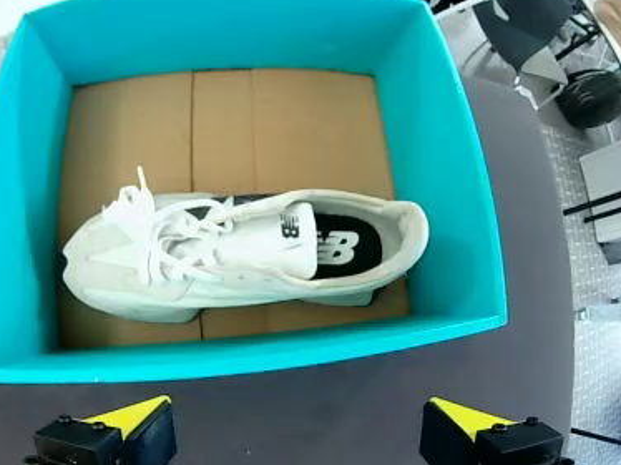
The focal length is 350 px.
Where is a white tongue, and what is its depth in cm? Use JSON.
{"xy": [279, 241], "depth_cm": 22.6}
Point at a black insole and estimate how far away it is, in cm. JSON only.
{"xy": [349, 243], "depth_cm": 27.5}
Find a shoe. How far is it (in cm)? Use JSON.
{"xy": [161, 258], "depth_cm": 22.2}
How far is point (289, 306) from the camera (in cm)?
32.8
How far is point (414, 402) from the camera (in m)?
0.349
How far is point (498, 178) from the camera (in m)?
0.404
